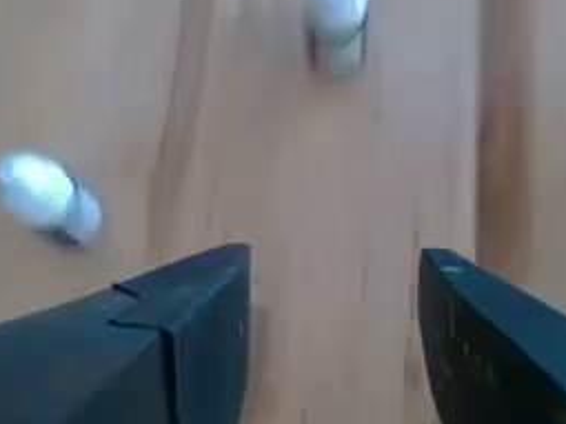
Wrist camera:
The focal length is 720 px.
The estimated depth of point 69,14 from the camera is 255 millimetres.
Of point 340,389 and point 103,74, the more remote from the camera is point 103,74.
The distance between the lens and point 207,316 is 80 millimetres.
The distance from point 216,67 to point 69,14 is 60 millimetres.
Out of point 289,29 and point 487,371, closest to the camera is point 487,371.
